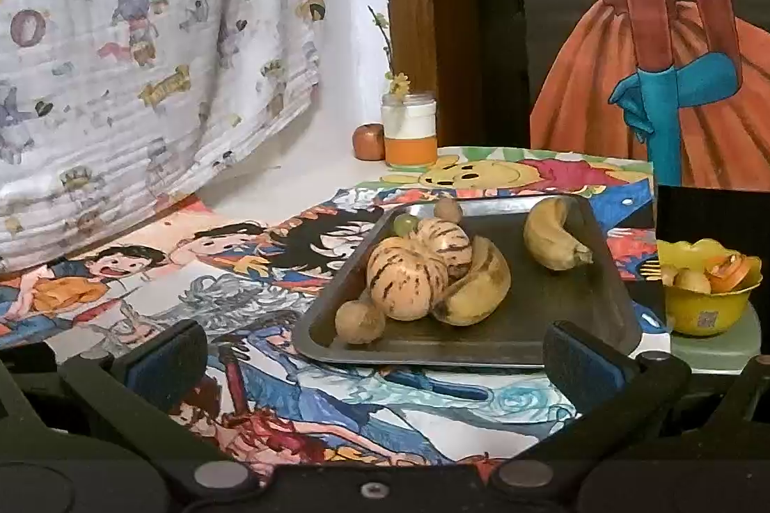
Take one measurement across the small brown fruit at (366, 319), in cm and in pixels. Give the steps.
True size ≈ 3.1 cm
Endpoints: (334, 325), (385, 317)
Apparent size = √((385 − 334)² + (325 − 317)²) = 52 px
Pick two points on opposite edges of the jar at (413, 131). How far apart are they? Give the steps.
True size ≈ 7.4 cm
Endpoints: (384, 132), (436, 131)
Apparent size = √((436 − 384)² + (132 − 131)²) = 52 px
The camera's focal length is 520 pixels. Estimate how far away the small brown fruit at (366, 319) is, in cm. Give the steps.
Distance from the camera = focal length × true size / apparent size = 520 × 3.1 / 52 = 31.0 cm
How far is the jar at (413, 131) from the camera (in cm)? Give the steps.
Distance from the camera = focal length × true size / apparent size = 520 × 7.4 / 52 = 74.0 cm
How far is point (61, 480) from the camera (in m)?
0.047
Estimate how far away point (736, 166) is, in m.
0.783
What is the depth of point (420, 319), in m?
0.325
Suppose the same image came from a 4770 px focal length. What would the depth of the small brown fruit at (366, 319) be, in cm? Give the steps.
Distance from the camera = focal length × true size / apparent size = 4770 × 3.1 / 52 = 284.4 cm
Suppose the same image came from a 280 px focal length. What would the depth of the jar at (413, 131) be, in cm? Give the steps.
Distance from the camera = focal length × true size / apparent size = 280 × 7.4 / 52 = 39.8 cm
